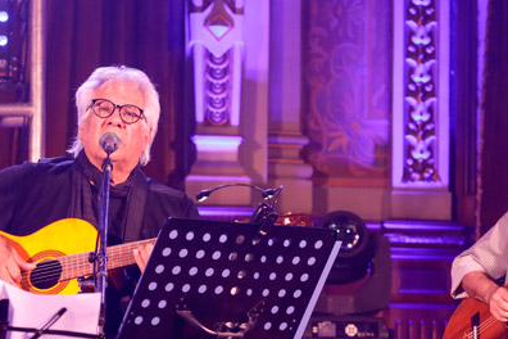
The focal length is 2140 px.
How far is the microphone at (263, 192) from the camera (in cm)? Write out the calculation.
Edge pixels: (197, 193), (281, 191)
Physical span parallel to the image plane ~ 20.4 cm
Span in the image = sqrt((281 - 197)**2 + (193 - 191)**2) = 84 px
Depth = focal length * physical span / span in the image = 2140 * 20.4 / 84 = 519.7 cm
